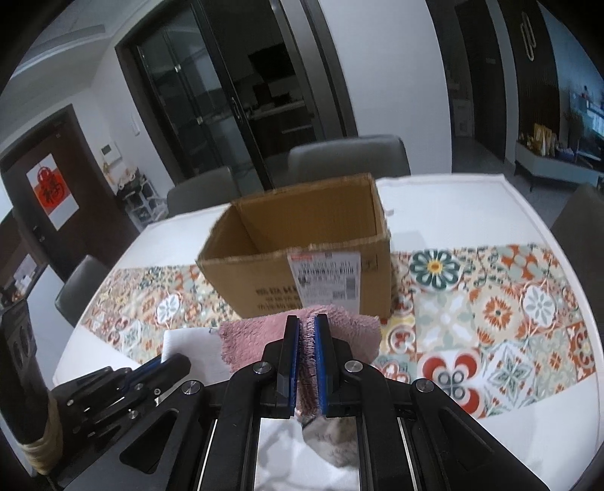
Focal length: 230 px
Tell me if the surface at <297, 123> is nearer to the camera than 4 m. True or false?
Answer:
True
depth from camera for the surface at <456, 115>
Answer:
2.290 m
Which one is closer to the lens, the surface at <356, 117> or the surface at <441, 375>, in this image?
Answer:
The surface at <441, 375>
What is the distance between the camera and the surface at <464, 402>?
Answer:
0.189 m
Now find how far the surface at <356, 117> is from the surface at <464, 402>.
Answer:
1.394 m
